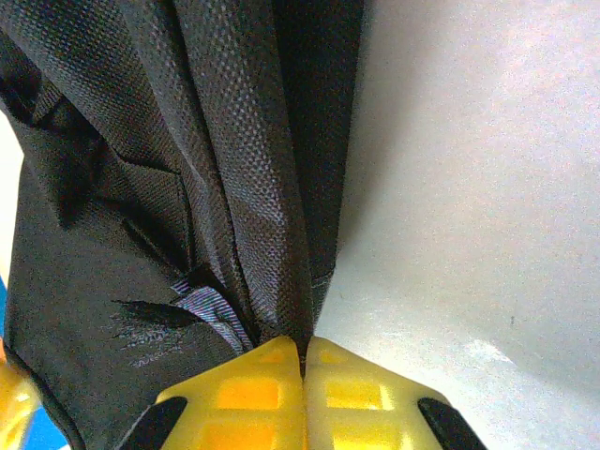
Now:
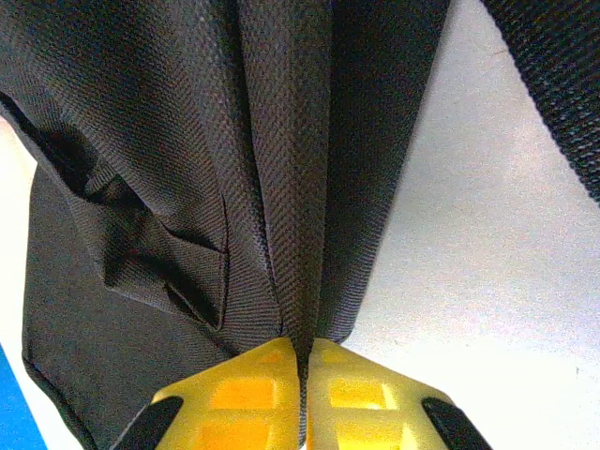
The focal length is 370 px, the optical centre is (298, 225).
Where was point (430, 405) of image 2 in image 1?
on the gripper
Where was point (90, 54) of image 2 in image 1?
out of view
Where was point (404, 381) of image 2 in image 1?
on the gripper
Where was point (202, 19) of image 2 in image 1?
out of view
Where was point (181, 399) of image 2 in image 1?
on the gripper
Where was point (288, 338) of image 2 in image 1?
on the gripper
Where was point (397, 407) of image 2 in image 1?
on the gripper
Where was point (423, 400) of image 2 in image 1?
on the gripper
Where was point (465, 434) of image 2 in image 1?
on the gripper
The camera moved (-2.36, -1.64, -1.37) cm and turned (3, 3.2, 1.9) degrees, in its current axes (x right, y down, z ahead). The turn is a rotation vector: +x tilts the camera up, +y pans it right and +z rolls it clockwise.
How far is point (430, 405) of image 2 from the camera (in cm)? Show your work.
Match in image 1: it moves with the camera, so can't triangulate
Depth ≈ 6.1 cm
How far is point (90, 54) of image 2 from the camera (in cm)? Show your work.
Match in image 1: out of view, so can't triangulate
Depth ≈ 10.9 cm
